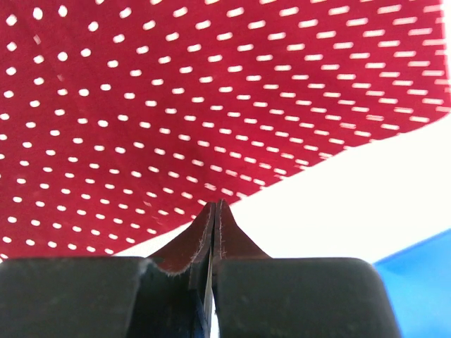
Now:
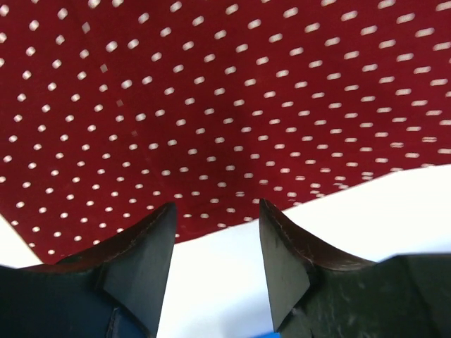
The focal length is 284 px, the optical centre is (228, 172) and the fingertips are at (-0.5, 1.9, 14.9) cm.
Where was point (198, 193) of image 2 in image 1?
[169, 189]
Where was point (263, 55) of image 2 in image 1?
[216, 53]
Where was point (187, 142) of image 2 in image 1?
[153, 143]
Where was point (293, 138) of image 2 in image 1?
[253, 128]
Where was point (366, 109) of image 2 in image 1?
[317, 95]
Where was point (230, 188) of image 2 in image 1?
[199, 182]
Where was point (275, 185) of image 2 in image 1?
[242, 174]
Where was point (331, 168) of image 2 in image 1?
[291, 152]
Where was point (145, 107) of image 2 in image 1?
[107, 112]
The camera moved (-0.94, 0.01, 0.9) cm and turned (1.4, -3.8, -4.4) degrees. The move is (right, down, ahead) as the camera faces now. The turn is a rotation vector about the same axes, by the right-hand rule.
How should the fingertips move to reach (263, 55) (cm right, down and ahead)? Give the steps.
Same point in image 1: (216, 53)
Lens distortion: small
Corrected for the turn = (216, 53) rotated by (-1.4, 3.8, 4.4) degrees = (244, 61)
Parallax in x = 244 - 263 = -19 px
Pixels from centre = 244 - 228 = 16 px
Depth = (focal length * move right - pixels from centre * move ahead) / parallax = (284 * (-0.94) - 16 * 0.9) / (-19) = (-266.96 - 14.4) / (-19) = -281.36 / (-19) = 14.8 cm
Right of the camera = (x - centre x) * depth / focal length = (263 - 228) * 14.8 / 284 = 1.8 cm
Down from the camera = (y - centre y) * depth / focal length = (55 - 172) * 14.8 / 284 = -6.1 cm
From the fingertips = (right, down, depth) - fingertips = (1.8, -6.1, 14.8) - (-0.5, 1.9, 14.9) = (2.3, -8.0, -0.1) cm
Would closing now pinch that exact spot? no
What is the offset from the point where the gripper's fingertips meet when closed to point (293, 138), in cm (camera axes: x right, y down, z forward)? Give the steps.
Same point in image 1: (253, 128)
Lens distortion: small
Corrected for the turn = (253, 128) rotated by (-1.4, 3.8, 4.4) degrees = (275, 138)
Parallax in x = 275 - 293 = -18 px
Pixels from centre = 275 - 228 = 47 px
Depth = (focal length * move right - pixels from centre * move ahead) / parallax = (284 * (-0.94) - 47 * 0.9) / (-18) = (-266.96 - 42.3) / (-18) = -309.26 / (-18) = 17.2 cm
Right of the camera = (x - centre x) * depth / focal length = (293 - 228) * 17.2 / 284 = 3.9 cm
Down from the camera = (y - centre y) * depth / focal length = (138 - 172) * 17.2 / 284 = -2.1 cm
From the fingertips = (right, down, depth) - fingertips = (3.9, -2.1, 17.2) - (-0.5, 1.9, 14.9) = (4.4, -4.0, 2.3) cm
Would closing now pinch that exact spot? no
